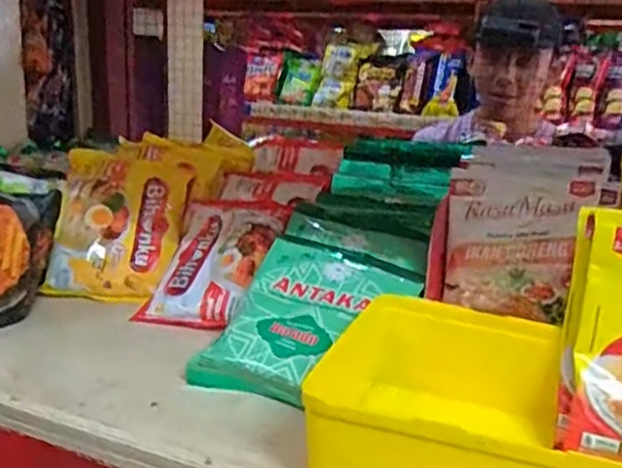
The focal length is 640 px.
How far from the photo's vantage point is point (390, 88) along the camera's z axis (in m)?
1.79

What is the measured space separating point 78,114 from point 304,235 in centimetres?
39.9

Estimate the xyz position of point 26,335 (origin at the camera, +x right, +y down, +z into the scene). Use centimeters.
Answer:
(-21.2, 7.6, 47.5)

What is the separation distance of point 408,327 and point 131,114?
0.55 metres

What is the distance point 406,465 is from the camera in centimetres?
29.2

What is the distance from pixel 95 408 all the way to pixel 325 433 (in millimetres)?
163

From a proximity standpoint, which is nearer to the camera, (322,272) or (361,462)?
(361,462)

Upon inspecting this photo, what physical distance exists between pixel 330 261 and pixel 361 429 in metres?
0.17

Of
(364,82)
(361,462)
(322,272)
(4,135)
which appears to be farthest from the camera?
(364,82)

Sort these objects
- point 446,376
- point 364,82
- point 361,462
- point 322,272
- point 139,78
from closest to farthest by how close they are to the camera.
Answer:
1. point 361,462
2. point 446,376
3. point 322,272
4. point 139,78
5. point 364,82

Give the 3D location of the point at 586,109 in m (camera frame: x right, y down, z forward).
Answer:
(0.693, -0.314, 1.605)

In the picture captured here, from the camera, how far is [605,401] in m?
0.33

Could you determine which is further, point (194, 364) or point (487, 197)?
point (487, 197)

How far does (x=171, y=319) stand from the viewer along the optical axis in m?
0.49

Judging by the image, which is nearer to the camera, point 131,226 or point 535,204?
point 535,204

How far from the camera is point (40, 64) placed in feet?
2.27

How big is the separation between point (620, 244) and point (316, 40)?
1.80m

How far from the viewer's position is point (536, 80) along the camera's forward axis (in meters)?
1.24

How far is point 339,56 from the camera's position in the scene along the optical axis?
183.7 cm

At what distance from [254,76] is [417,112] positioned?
51.1 centimetres

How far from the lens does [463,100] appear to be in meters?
1.72

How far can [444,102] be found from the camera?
171.6 cm

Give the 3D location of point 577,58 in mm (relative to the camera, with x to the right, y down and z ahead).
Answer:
(676, -445, 1620)
